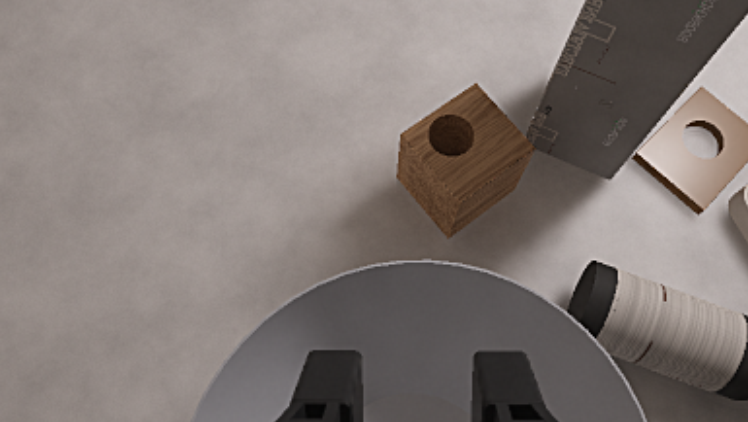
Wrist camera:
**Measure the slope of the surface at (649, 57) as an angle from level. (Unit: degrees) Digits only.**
90

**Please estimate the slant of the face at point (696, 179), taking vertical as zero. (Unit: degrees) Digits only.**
90

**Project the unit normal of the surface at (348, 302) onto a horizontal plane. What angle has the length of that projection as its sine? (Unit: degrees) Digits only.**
68

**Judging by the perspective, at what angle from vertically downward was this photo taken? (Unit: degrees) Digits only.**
22

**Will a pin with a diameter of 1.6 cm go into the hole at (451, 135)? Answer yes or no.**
yes

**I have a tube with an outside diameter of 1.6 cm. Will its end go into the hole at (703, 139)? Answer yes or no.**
yes

